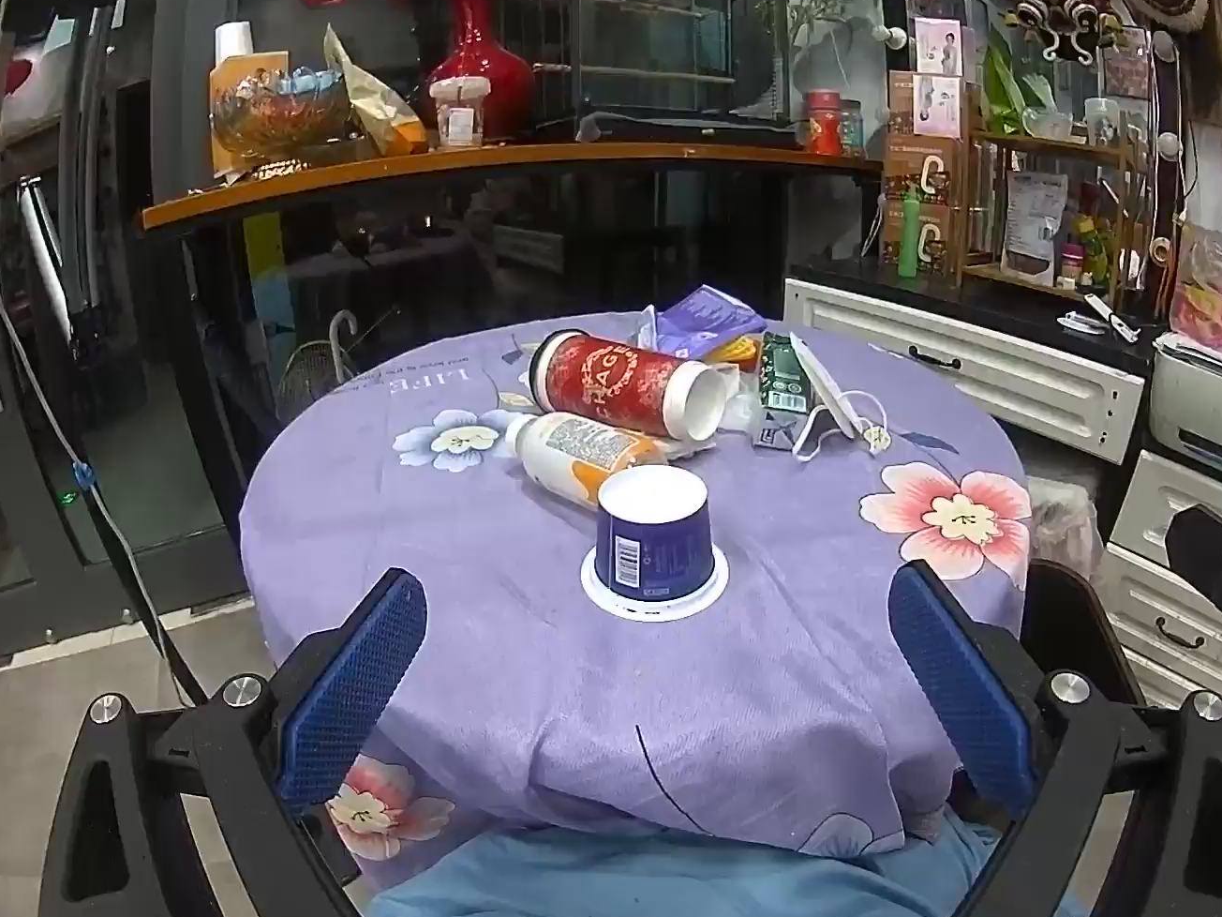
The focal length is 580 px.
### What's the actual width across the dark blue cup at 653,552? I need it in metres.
Something like 0.064 m.

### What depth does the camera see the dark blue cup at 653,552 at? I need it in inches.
It's 12.1 in away.

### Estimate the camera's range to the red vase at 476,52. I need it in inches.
Its depth is about 38.3 in.

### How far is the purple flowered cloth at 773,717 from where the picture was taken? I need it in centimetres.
It's roughly 24.4 cm from the lens.

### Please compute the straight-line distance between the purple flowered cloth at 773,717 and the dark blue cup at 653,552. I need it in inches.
approx 4.4 in

